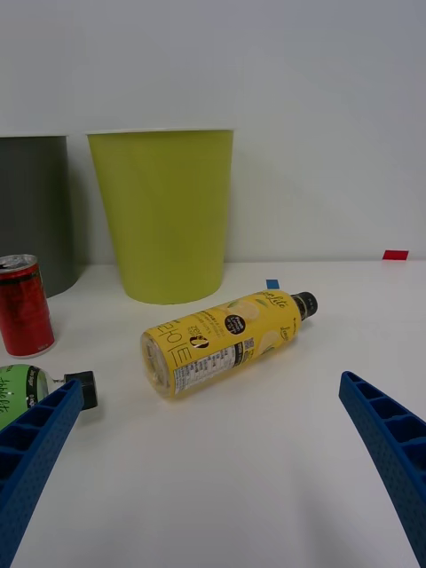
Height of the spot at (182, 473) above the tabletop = 0.0 inches
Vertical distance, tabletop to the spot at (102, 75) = 12.1 inches
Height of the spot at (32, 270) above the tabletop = 3.8 inches
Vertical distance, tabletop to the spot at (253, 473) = 0.0 inches
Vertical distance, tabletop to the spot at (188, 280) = 1.4 inches
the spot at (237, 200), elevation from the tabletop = 4.5 inches
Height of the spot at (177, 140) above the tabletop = 8.6 inches
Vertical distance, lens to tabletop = 9.0 inches
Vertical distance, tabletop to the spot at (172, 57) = 12.9 inches
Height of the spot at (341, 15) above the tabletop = 14.7 inches
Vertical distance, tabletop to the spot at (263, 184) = 5.6 inches
